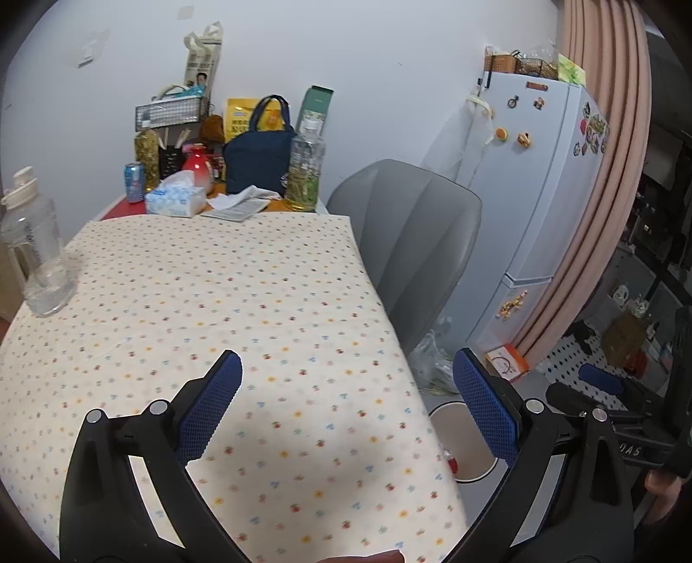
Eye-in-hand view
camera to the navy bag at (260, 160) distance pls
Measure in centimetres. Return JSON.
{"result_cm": 63.4}
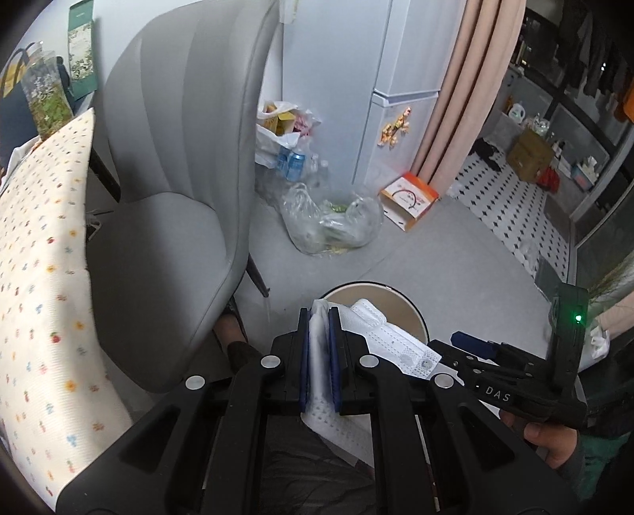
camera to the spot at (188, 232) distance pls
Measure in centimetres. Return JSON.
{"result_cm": 46.9}
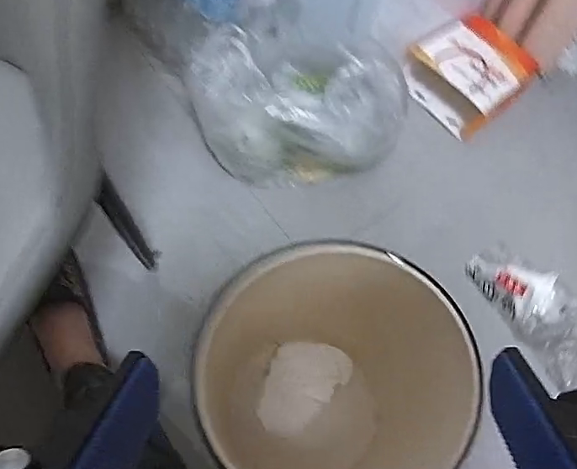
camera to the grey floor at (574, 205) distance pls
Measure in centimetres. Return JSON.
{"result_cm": 102.1}
